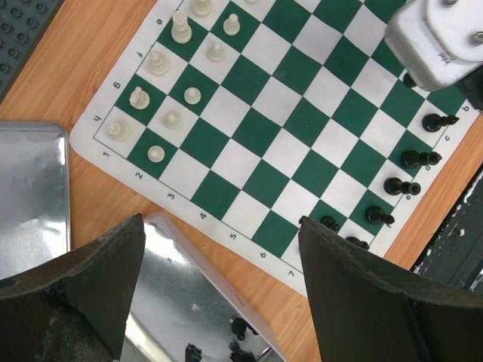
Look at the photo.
Prompt: Depth reading at the black pawn located at (395, 186), in inches? A rough figure will do.
Response: 13 in.

Prompt: How far should the end effector advance along its axis to be level with the board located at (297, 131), in inches? A rough figure will do.
Response: 7 in.

Prompt: Should the TCP slide left or right to align with the tin tray located at (1, 188)?
Response: Left.

Prompt: which way to nudge the arm for the board, left or right
Response: Right.

